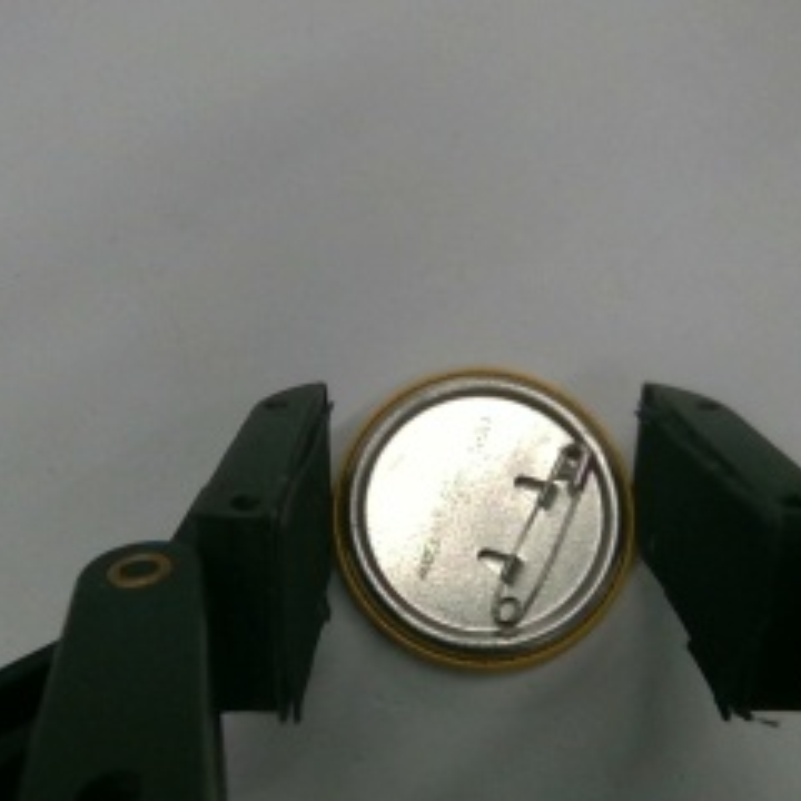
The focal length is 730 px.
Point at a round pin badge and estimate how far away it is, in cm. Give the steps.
Pixel: (478, 515)
Opposite edges: (485, 372), (485, 669)
Size in pixels = 669 − 372 = 297 px
True size ≈ 4.1 cm
Distance from the camera = focal length × true size / size in pixels = 730 × 4.1 / 297 = 10.1 cm
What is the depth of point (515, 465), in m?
0.094
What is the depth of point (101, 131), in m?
0.136
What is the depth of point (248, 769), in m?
0.099
